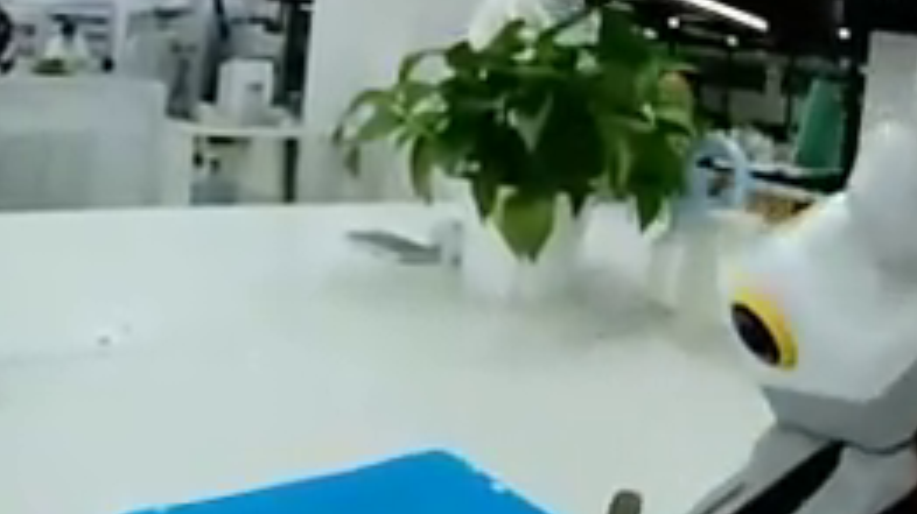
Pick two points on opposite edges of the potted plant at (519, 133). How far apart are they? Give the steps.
Real size ≈ 26.2 cm
Opposite edges: (492, 40), (559, 268)
Apparent size = √((559 − 492)² + (268 − 40)²) = 238 px
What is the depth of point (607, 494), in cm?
41.8
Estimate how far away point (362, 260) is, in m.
0.943
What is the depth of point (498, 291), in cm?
84.0
